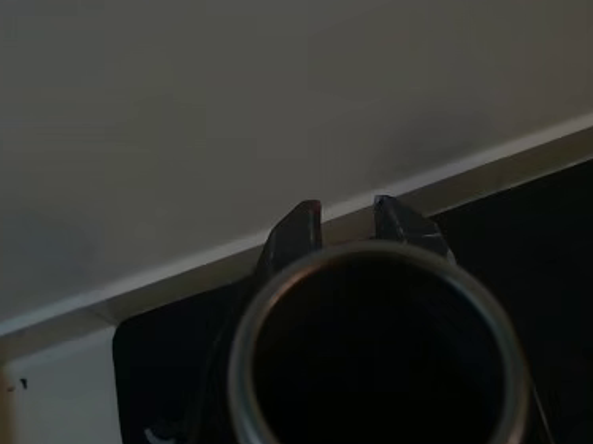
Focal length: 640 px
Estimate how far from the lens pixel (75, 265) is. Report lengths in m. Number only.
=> 0.677
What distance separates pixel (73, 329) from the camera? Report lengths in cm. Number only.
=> 77.8
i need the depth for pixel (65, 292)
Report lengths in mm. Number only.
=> 725
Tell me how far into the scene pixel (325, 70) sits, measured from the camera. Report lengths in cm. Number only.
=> 48.8
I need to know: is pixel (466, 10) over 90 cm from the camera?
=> no
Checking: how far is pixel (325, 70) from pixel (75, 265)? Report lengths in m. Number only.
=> 0.356
